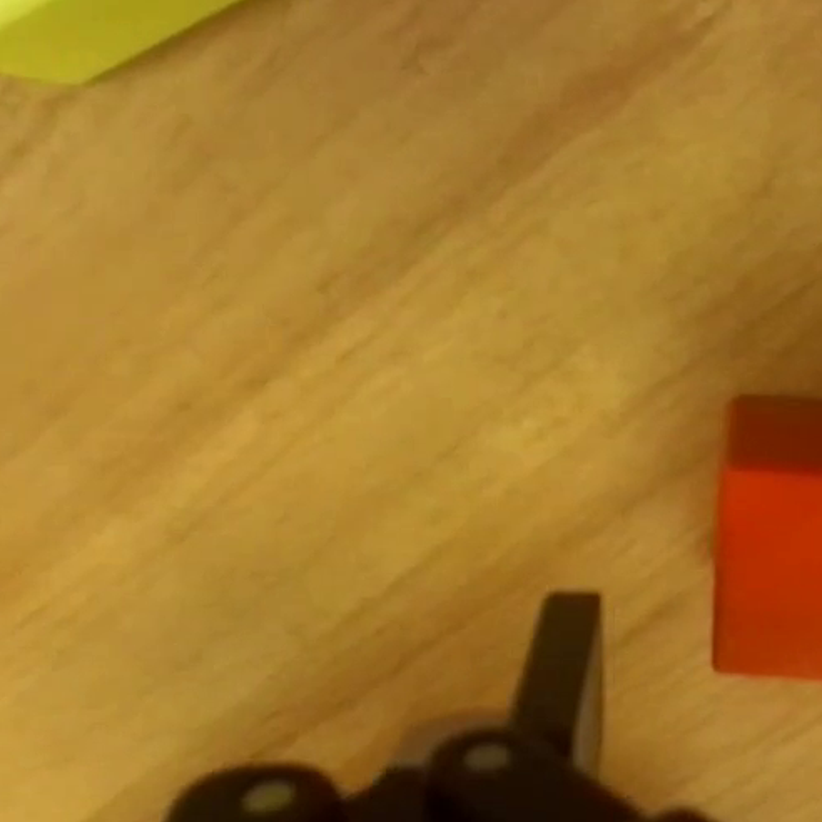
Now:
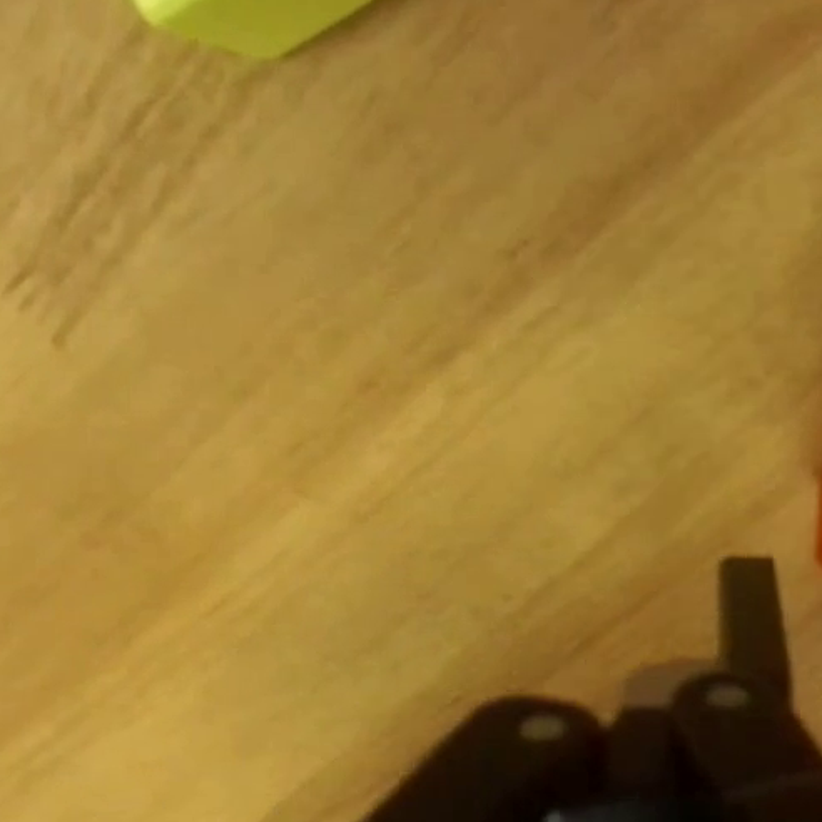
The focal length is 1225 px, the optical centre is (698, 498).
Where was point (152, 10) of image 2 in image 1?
out of view
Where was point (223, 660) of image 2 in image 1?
[37, 669]
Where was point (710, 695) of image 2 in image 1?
[469, 757]
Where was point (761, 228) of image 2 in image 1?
[566, 273]
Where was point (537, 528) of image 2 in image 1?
[351, 551]
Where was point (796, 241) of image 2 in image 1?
[600, 288]
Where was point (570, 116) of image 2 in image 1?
[380, 156]
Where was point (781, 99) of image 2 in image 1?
[585, 152]
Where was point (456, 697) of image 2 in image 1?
[272, 713]
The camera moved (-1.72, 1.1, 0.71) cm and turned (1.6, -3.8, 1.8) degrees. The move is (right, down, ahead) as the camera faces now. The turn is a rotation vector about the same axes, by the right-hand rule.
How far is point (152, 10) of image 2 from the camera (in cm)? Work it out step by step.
Same point in image 1: out of view, so can't triangulate
Depth by eye ~ 14.3 cm
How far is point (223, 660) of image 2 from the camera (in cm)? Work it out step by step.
Same point in image 1: (37, 669)
Lens distortion: small
With the camera's turn undone = (37, 669) rotated by (-1.6, 3.8, -1.8) degrees = (142, 717)
Disparity in x = 142 - 223 = -81 px
Pixels from centre = 142 - 698 = -556 px
Depth = (focal length * move right - pixels from centre * move ahead) / disparity = (1225 * (-1.72) - (-556) * 0.71) / (-81) = (-2107 - (-394.76)) / (-81) = -1712.24 / (-81) = 21.1 cm
